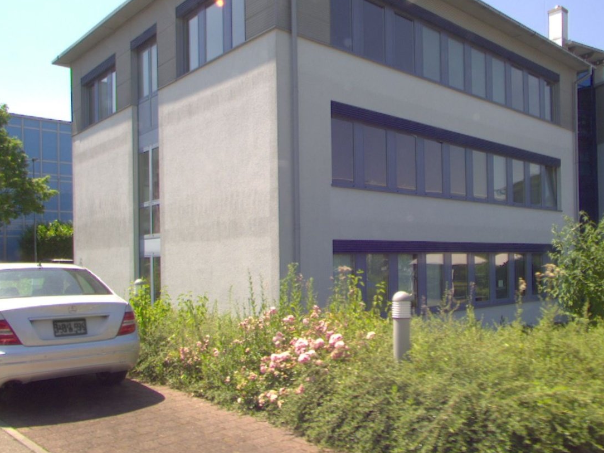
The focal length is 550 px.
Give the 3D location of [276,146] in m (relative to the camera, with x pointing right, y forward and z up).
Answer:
(-0.55, 12.12, 1.68)

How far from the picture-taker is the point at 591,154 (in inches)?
962

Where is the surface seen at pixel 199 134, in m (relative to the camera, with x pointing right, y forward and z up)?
(-2.68, 14.75, 2.34)

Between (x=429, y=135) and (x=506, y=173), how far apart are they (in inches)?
183

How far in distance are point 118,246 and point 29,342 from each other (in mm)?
13966

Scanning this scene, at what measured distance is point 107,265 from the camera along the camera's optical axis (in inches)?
771

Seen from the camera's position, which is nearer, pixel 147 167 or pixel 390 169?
pixel 390 169

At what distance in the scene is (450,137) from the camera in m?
16.3

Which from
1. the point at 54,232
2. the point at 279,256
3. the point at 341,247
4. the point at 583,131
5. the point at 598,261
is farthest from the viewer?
the point at 54,232

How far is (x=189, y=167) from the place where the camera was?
15140 millimetres

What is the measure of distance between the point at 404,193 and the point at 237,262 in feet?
15.9

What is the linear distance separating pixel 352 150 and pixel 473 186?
5419mm

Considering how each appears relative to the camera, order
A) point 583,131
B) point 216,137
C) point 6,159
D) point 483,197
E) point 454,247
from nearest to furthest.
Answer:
point 216,137 < point 454,247 < point 483,197 < point 583,131 < point 6,159

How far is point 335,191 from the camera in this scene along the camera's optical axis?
13.1 m

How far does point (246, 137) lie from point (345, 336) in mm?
8321

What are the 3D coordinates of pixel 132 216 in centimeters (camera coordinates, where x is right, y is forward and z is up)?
(-543, 1796, 29)

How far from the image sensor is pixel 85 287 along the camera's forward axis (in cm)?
621

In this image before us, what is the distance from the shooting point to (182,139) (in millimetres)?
15474

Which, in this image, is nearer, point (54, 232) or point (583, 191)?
point (583, 191)

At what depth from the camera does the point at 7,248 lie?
40.3 metres

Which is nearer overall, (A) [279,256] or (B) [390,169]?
(A) [279,256]

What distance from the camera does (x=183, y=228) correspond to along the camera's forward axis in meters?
15.4

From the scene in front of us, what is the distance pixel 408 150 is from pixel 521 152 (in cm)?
606
